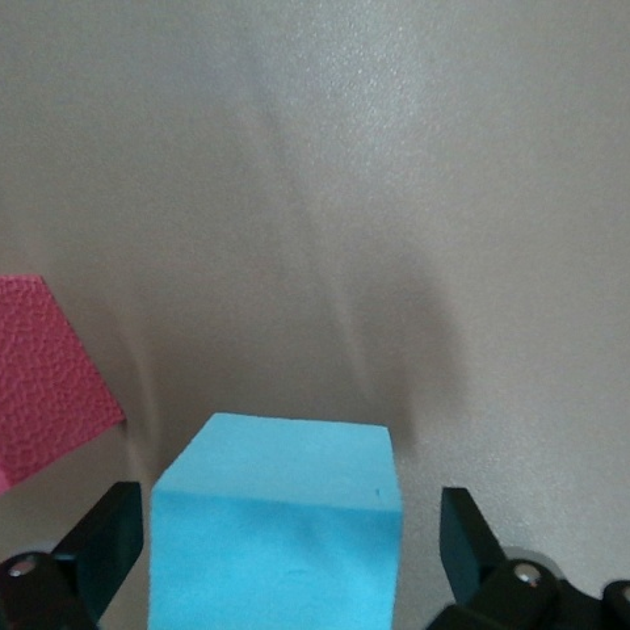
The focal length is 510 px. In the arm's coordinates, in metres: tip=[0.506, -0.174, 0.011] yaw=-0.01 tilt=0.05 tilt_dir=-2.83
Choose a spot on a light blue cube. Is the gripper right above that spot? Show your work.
Light blue cube: pixel (281, 512)
Spot straight below the gripper: (292, 513)
Error right in the picture ≈ 0.003 m
Error up in the picture ≈ 0.021 m
Picture right, in the arm's axes = (cos(yaw), sin(yaw)) = (cos(-0.01), sin(-0.01)) = (1.000, -0.010)
Picture up, in the arm's axes = (-sin(yaw), cos(yaw)) = (0.010, 1.000)
Move = error right × picture right + error up × picture up = 0.003 × (1.000, -0.010) + 0.021 × (0.010, 1.000) = (0.003, 0.021) m
New position = tip + move = (0.506, -0.174) + (0.003, 0.021) = (0.509, -0.153) m
Distance to move = √(0.003² + 0.021²) = 0.021 m
Lined up (within 0.02 m)? 0.021 ≥ 0.02, so no
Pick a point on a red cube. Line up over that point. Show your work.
Red cube: pixel (20, 366)
Spot straight below the gripper: (292, 513)
Error right in the picture ≈ -0.076 m
Error up in the picture ≈ 0.052 m
Picture right, in the arm's axes = (cos(yaw), sin(yaw)) = (cos(-0.01), sin(-0.01)) = (1.000, -0.010)
Picture up, in the arm's axes = (-sin(yaw), cos(yaw)) = (0.010, 1.000)
Move = error right × picture right + error up × picture up = -0.076 × (1.000, -0.010) + 0.052 × (0.010, 1.000) = (-0.075, 0.053) m
New position = tip + move = (0.506, -0.174) + (-0.075, 0.053) = (0.431, -0.121) m
Distance to move = √((-0.075)² + 0.053²) = 0.092 m
Lined up already (within 0.02 m)? 0.092 ≥ 0.02, so no
